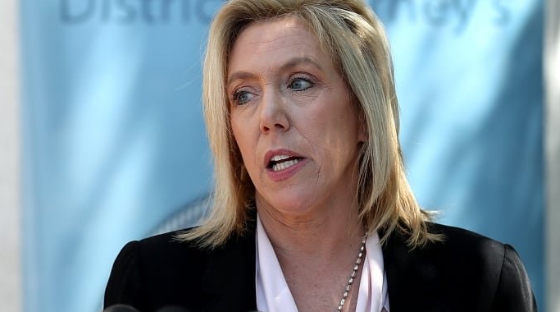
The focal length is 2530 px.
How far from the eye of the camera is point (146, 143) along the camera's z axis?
8.85 m

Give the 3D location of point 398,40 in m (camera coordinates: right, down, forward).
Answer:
(0.42, -0.41, 8.94)

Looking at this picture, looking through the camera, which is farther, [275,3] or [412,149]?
[412,149]

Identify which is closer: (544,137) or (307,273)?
(307,273)

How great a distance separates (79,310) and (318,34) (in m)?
2.27

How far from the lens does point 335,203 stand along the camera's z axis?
702 centimetres

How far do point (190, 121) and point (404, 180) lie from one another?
1.64 metres

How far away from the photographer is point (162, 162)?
8854 mm

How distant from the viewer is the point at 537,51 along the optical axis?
9150 mm

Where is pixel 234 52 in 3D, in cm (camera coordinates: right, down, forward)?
(-13, -28, 702)

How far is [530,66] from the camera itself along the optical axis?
917cm

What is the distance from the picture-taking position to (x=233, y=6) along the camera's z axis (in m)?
7.06

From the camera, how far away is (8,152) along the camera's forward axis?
31.8 ft

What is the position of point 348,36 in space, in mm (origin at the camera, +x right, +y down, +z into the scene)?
(186, -325, 6910)

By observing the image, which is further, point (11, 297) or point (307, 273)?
point (11, 297)

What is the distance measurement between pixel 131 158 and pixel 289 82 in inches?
84.8

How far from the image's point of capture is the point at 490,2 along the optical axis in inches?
355

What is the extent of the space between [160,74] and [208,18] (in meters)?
0.26

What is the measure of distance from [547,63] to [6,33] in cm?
209

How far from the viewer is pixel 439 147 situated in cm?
906

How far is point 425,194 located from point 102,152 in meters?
1.18
